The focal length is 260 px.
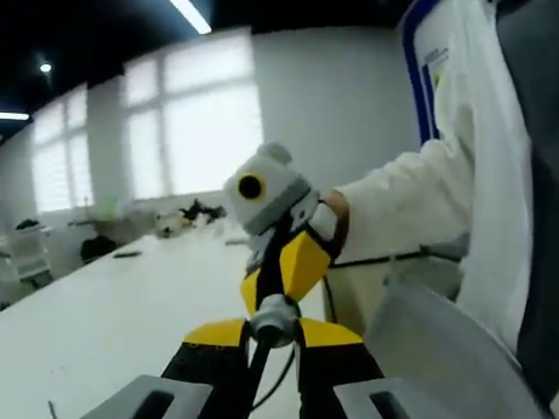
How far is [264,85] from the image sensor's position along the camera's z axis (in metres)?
2.327

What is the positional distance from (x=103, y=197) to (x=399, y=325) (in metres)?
3.331

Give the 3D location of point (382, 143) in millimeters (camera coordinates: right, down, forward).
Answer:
(1032, -652, 2356)

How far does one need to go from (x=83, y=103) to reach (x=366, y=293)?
3.985m

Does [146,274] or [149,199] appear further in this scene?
[149,199]

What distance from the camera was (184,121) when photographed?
2440mm

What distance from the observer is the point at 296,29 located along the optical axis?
218.5cm

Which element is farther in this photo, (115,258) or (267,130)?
(267,130)

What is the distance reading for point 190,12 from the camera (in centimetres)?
159.7

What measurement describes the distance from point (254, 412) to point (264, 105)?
8.043 ft

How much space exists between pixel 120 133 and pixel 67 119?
1.146 m

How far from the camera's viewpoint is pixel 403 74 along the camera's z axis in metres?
2.186

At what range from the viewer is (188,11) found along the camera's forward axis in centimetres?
156.8

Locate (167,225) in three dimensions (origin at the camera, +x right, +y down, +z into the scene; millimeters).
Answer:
(-729, 110, 1569)

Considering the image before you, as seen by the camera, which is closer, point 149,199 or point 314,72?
point 314,72

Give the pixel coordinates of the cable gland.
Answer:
(273, 322)

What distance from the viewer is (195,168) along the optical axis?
99.58 inches

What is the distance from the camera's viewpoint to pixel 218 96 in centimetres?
237.5
